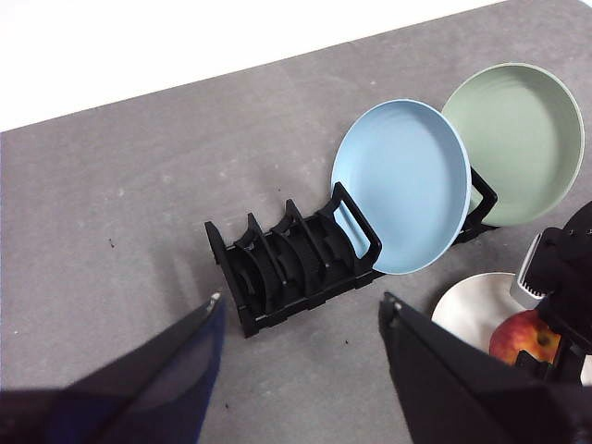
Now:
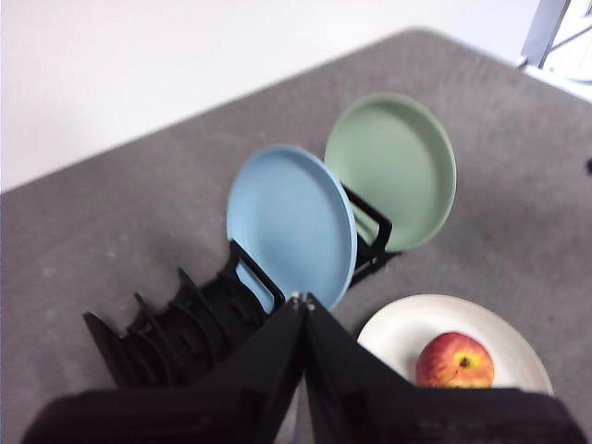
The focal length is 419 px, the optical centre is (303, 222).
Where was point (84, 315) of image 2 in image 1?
[205, 223]
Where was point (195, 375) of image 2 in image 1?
[288, 295]
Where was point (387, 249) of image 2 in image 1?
[484, 221]
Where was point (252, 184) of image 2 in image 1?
[368, 133]
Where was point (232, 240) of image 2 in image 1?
[338, 183]
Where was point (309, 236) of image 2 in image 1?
[415, 193]
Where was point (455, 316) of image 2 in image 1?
hidden
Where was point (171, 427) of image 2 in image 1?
on the gripper
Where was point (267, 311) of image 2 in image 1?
[359, 256]
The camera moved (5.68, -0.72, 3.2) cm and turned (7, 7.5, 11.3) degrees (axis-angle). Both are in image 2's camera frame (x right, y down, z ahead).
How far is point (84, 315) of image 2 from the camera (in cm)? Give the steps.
Same point in image 1: (205, 223)
Lens distortion: small
Corrected for the turn = (205, 223) rotated by (-7, -7.5, -11.3) degrees = (151, 301)
Parallax in x = 151 - 84 = 67 px
Pixels from centre = 151 - 303 = -152 px
Depth = (focal length × move right - pixels from centre × move ahead) / parallax = (419 × 5.68 - (-152) × 3.2) / 67 = (2379.92 - (-486.4)) / 67 = 2866.32 / 67 = 42.8 cm
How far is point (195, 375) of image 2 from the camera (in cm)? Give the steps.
Same point in image 1: (288, 295)
Lens distortion: small
Corrected for the turn = (288, 295) rotated by (-7, -7.5, -11.3) degrees = (252, 357)
Parallax in x = 252 - 195 = 57 px
Pixels from centre = 252 - 303 = -51 px
Depth = (focal length × move right - pixels from centre × move ahead) / parallax = (419 × 5.68 - (-51) × 3.2) / 57 = (2379.92 - (-163.2)) / 57 = 2543.12 / 57 = 44.6 cm
